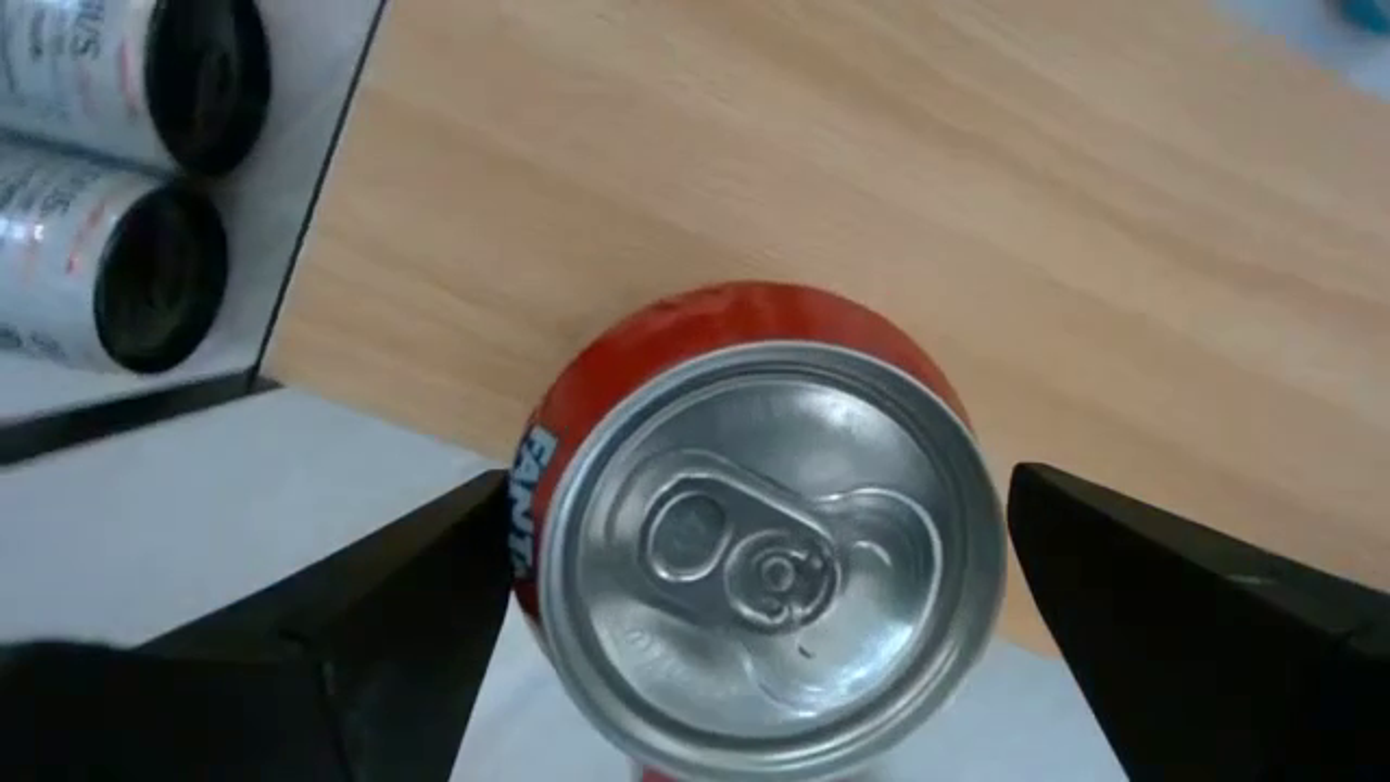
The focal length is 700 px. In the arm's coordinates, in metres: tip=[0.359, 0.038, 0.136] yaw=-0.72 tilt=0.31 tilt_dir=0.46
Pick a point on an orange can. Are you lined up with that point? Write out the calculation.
Orange can: pixel (759, 541)
Where the gripper would land: (762, 511)
Offset right in the picture ≈ -0.005 m
Offset up in the picture ≈ 0.001 m
Picture right, in the arm's axes = (cos(yaw), sin(yaw)) = (cos(-0.72), sin(-0.72)) = (0.752, -0.659)
Picture up, in the arm's axes = (-sin(yaw), cos(yaw)) = (0.659, 0.752)
Move = offset right × picture right + offset up × picture up = -0.005 × (0.752, -0.659) + 0.001 × (0.659, 0.752) = (-0.003, 0.004) m
Target = tip + move = (0.359, 0.038) + (-0.003, 0.004) = (0.356, 0.042) m
Length of the move = √((-0.003)² + 0.004²) = 0.005 m
Lined up (within 0.02 m)? 0.005 < 0.02, so yes
